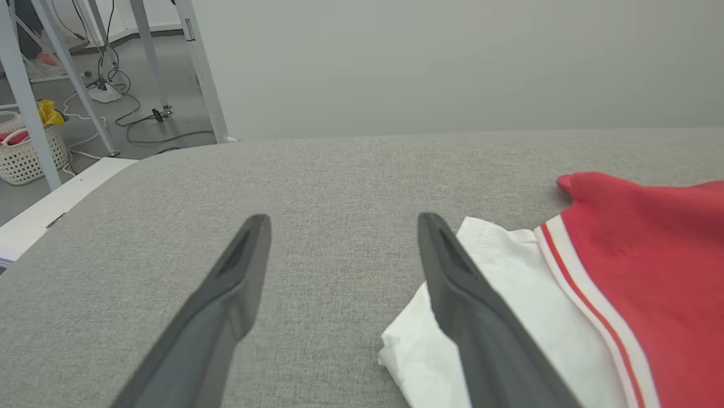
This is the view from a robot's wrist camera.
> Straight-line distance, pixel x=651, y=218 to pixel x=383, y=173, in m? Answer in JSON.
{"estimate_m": 0.191}
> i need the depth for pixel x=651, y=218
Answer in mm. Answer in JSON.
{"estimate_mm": 220}
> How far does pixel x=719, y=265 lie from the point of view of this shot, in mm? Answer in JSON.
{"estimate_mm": 197}
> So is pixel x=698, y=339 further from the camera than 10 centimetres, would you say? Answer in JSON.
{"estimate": true}
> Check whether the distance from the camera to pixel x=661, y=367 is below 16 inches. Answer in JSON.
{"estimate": true}
